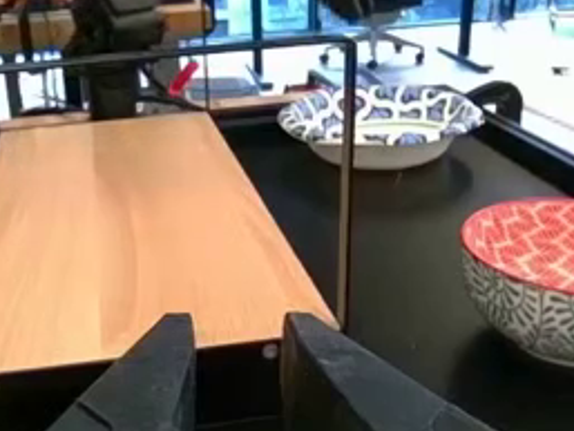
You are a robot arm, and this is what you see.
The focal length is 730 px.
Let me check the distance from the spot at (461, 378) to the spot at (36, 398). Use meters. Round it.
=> 0.23m.
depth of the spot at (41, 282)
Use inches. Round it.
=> 15in.
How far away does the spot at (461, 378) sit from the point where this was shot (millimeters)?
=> 398mm.
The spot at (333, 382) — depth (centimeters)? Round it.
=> 9cm.
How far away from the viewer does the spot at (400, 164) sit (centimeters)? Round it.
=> 70cm.
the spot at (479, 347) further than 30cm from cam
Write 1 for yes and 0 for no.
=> 1
